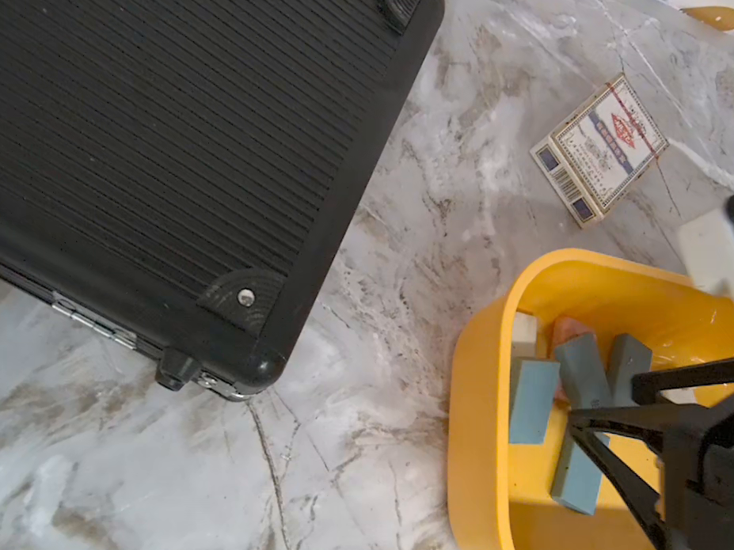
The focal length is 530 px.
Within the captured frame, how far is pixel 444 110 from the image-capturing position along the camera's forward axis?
1.113ft

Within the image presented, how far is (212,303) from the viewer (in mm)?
190

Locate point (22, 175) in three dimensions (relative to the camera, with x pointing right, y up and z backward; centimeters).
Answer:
(-11.6, 3.0, -18.4)

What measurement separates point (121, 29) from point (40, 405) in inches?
5.59

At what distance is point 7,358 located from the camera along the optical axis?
21.5 cm

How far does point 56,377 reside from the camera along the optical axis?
22.0cm

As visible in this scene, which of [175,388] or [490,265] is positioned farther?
[490,265]

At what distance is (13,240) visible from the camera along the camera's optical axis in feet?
0.588

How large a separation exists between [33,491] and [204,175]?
5.42 inches

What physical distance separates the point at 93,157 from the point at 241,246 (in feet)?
0.189

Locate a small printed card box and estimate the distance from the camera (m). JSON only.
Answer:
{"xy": [599, 148], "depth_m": 0.354}

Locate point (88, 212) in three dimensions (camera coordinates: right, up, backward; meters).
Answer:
(-0.096, 0.019, -0.187)

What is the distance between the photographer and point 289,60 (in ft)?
0.769

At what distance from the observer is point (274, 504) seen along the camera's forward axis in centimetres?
23.7

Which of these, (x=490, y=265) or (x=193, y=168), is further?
(x=490, y=265)

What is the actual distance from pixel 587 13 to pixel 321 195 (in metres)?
0.295

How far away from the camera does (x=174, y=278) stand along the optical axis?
0.624ft

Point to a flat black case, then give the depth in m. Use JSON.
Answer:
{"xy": [12, 96], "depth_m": 0.190}

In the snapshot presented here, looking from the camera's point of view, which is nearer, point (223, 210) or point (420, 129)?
point (223, 210)
